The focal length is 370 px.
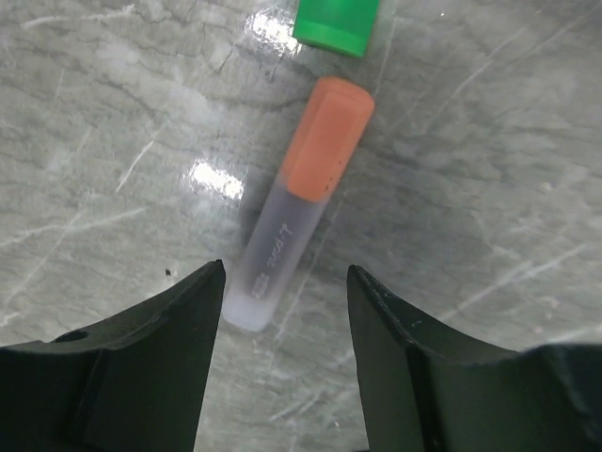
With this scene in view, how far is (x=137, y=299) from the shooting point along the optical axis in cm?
18.9

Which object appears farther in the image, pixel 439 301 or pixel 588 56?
pixel 439 301

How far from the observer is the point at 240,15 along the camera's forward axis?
5.39 inches

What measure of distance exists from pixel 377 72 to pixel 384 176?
4.1 cm

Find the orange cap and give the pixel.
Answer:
[328, 139]

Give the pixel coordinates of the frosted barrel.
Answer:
[273, 255]

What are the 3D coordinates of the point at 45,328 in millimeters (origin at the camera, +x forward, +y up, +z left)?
(201, -55, 140)

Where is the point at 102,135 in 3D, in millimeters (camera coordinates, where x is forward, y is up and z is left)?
(158, 40, 85)

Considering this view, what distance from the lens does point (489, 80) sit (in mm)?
140

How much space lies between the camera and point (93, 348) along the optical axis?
62mm

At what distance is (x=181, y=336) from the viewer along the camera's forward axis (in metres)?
0.10

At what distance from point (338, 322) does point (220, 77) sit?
4.95 inches

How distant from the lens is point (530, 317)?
17.8 centimetres

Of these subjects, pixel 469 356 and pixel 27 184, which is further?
pixel 27 184

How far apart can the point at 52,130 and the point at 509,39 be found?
0.19 meters

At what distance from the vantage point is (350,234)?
0.17 m

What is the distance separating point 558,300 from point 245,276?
0.15 meters

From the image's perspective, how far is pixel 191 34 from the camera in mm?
140

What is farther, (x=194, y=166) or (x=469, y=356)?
(x=194, y=166)
